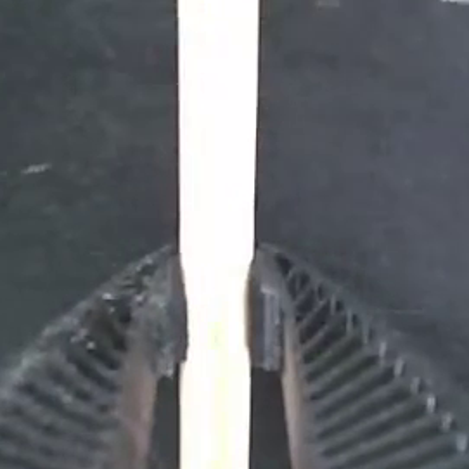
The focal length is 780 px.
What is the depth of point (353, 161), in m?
0.122
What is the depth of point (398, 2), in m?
0.117
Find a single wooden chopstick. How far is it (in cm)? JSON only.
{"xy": [217, 28], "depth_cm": 11.8}
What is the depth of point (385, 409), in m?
0.095
